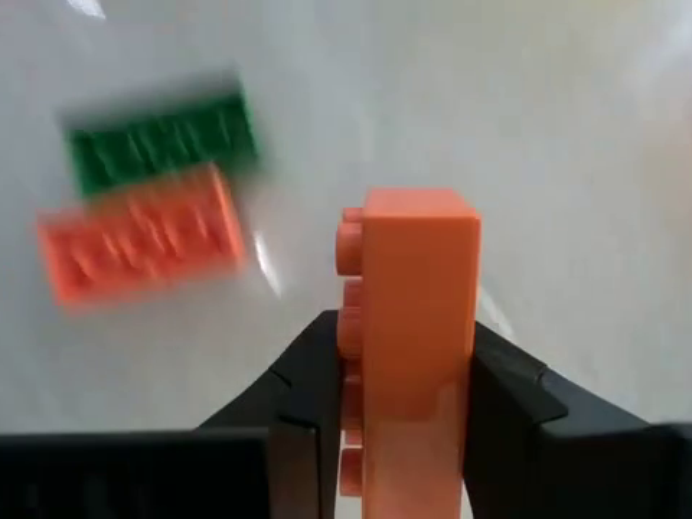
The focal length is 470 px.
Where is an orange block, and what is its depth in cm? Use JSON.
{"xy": [407, 247], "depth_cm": 7.8}
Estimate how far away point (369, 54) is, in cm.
18.8
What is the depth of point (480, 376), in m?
0.080
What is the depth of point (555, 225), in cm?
19.1
